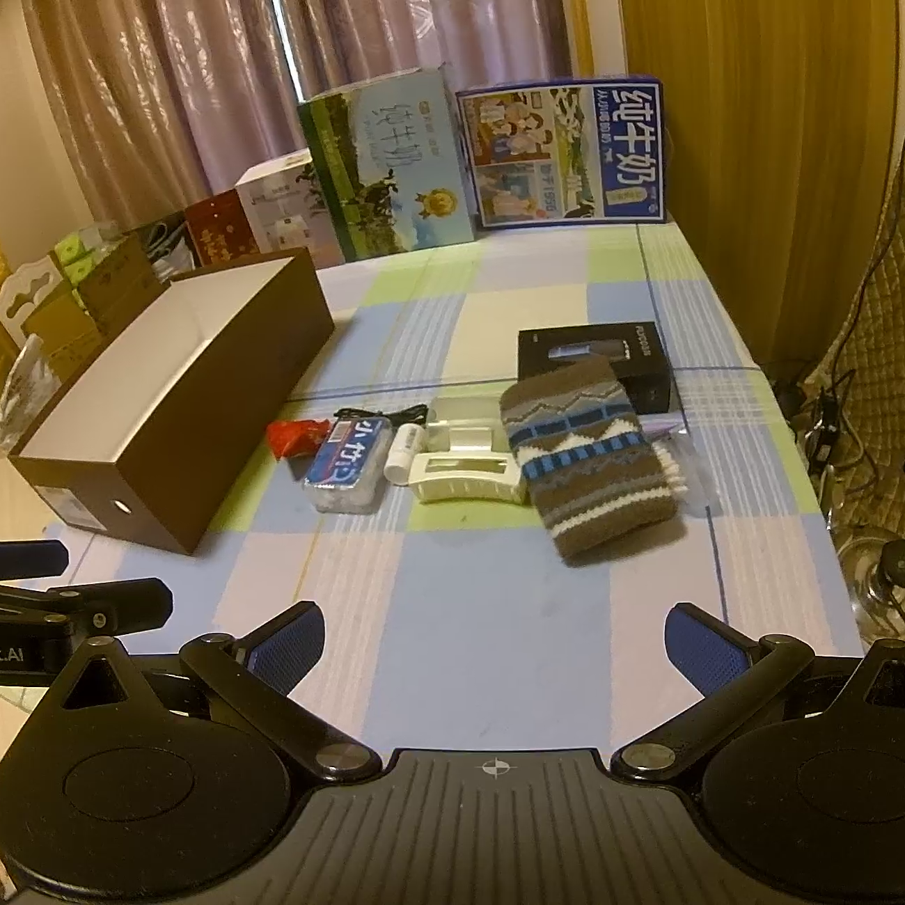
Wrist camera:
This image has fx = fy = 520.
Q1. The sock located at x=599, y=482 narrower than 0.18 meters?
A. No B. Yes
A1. B

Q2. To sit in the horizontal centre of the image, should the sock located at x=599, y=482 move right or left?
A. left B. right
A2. A

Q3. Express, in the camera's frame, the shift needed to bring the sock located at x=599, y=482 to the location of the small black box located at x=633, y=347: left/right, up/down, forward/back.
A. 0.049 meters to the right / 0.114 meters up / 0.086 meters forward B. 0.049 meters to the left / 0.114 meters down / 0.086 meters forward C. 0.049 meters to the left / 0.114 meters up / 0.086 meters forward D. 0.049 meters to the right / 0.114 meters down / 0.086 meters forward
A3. A

